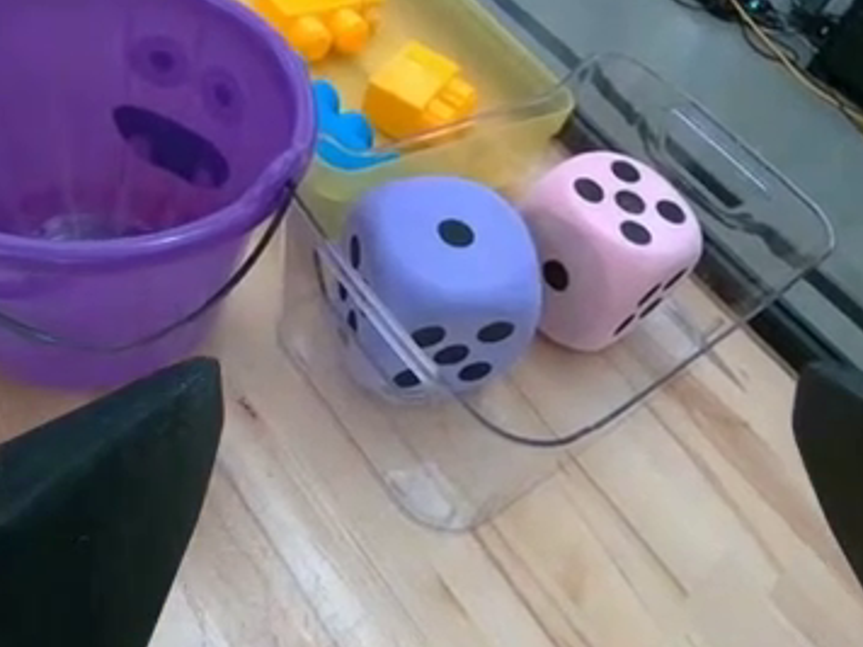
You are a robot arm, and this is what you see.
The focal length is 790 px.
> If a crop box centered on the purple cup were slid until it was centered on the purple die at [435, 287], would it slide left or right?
right
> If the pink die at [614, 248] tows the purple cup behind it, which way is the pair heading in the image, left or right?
right
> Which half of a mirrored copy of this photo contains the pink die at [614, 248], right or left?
left
